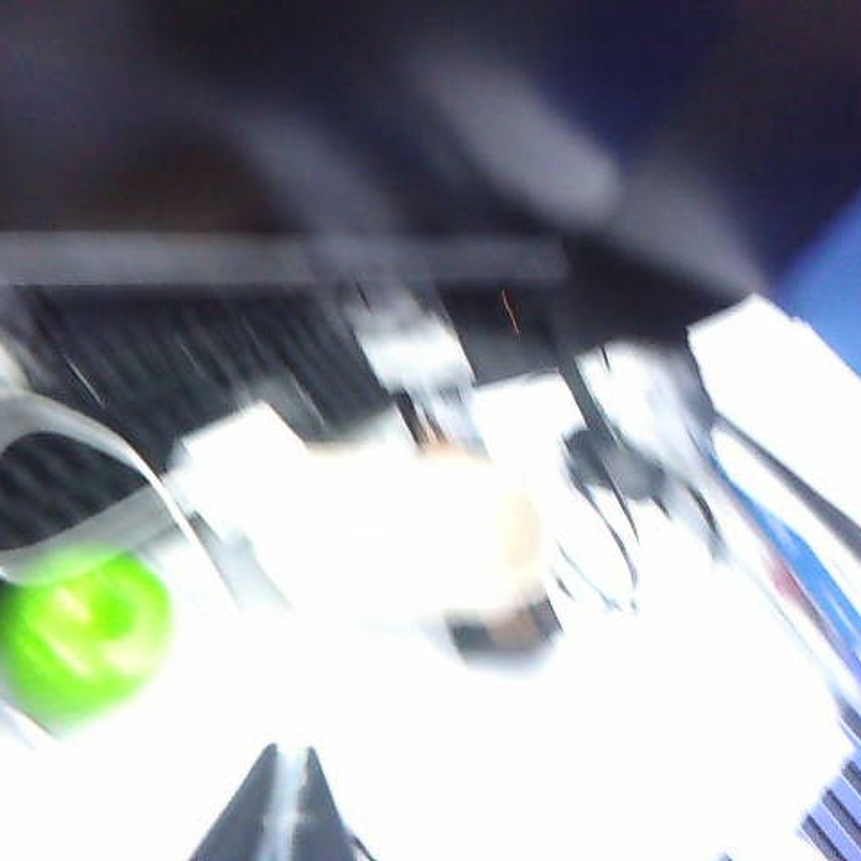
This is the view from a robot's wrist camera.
The lateral correction needed for the green apple near (79, 628) is to the left.
The approach-axis offset between the TCP and the green apple near (79, 628) is 217 mm.
